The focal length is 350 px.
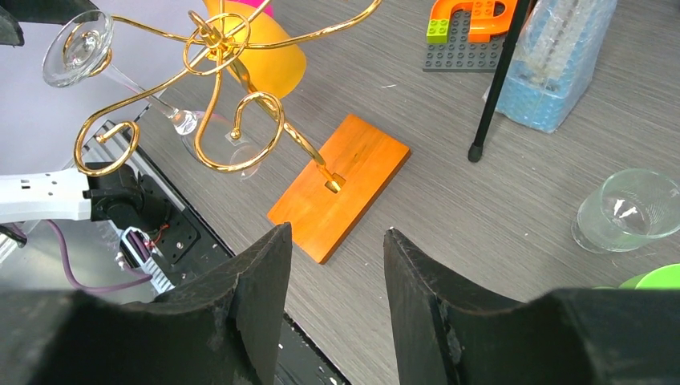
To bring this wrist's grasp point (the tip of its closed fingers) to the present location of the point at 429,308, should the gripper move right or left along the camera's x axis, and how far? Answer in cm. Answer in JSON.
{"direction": "right", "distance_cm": 2.1}

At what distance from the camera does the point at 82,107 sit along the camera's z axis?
0.720 m

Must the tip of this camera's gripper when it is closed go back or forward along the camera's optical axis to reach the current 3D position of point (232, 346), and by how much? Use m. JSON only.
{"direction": "back", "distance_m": 0.079}

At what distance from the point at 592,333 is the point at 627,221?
45.7cm

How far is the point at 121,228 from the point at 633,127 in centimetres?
74.9

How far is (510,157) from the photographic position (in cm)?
47.8

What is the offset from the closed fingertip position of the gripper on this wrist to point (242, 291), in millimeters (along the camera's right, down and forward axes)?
(-20, 6, -70)

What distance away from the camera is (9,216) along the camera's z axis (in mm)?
440

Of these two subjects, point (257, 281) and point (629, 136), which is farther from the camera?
point (629, 136)

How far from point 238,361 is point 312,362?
437mm

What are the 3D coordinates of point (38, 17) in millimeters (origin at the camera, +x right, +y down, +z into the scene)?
(-241, -140, 273)

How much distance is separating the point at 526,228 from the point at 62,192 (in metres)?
0.621

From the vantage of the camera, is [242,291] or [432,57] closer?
[242,291]

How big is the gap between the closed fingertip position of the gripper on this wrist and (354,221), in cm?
35.2

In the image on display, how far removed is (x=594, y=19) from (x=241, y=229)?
20.77 inches

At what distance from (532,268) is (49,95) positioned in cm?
88.7

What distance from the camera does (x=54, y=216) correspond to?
0.474 metres

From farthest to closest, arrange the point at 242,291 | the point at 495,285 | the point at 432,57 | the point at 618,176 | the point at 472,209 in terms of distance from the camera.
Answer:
the point at 432,57, the point at 472,209, the point at 495,285, the point at 618,176, the point at 242,291

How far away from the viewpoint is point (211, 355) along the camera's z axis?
6.0 centimetres

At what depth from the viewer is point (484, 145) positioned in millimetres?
494

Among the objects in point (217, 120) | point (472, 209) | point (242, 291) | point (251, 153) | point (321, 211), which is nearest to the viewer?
point (242, 291)

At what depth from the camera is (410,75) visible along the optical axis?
1.874 feet

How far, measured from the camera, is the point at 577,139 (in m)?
0.459

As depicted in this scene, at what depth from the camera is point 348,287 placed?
48.6 cm

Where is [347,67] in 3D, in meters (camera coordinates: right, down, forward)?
(0.010, -0.224, 0.617)

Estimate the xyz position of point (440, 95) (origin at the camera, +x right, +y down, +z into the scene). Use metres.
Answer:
(0.154, -0.153, 0.542)

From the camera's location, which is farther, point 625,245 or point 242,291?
point 625,245
